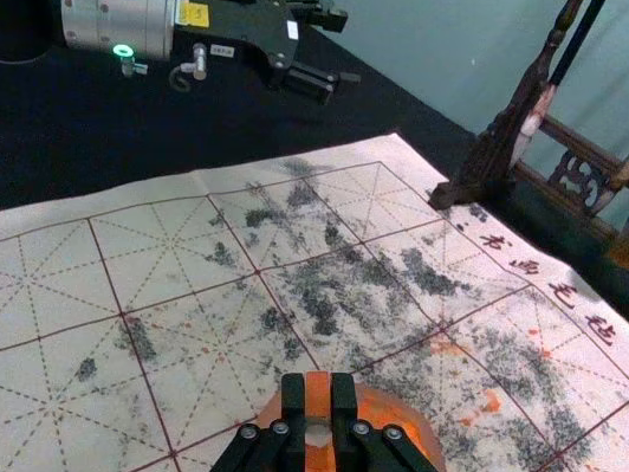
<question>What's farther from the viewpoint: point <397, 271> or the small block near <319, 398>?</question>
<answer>point <397, 271></answer>
